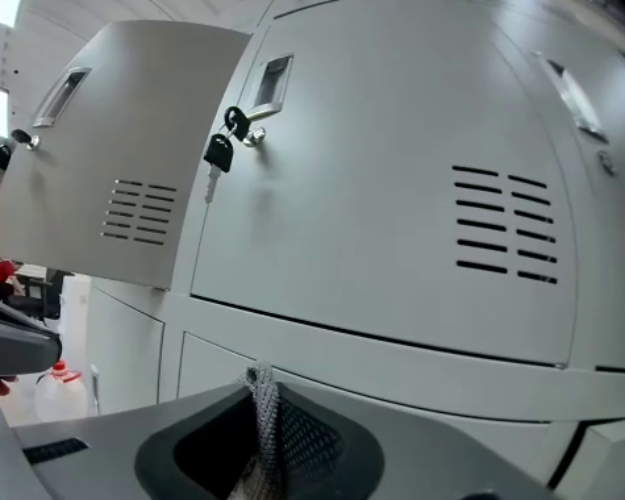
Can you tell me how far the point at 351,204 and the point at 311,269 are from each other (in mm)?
45

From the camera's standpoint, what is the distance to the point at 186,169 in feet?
0.561

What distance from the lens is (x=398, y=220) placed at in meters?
0.109

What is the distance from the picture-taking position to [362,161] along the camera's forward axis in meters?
0.124

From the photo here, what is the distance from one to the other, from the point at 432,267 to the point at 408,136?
8.3cm

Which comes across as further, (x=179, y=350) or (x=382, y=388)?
(x=179, y=350)

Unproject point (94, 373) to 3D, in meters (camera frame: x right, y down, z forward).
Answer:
(-0.359, 0.196, 0.167)

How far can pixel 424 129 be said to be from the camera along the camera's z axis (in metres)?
0.118

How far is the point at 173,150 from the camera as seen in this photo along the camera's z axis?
167mm

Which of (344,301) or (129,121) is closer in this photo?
(344,301)

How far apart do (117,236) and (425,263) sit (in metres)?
0.237

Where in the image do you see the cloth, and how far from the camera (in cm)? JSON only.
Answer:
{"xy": [262, 450], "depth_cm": 7.1}

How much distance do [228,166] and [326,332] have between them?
12.5 cm

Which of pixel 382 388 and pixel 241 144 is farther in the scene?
pixel 241 144

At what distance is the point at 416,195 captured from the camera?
0.110 metres

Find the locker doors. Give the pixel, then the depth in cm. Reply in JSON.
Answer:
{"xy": [378, 194], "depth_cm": 11.6}

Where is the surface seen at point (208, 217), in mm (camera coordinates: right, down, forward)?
(-85, -29, 152)

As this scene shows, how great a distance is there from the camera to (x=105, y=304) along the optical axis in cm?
18.7

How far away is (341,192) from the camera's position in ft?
0.403
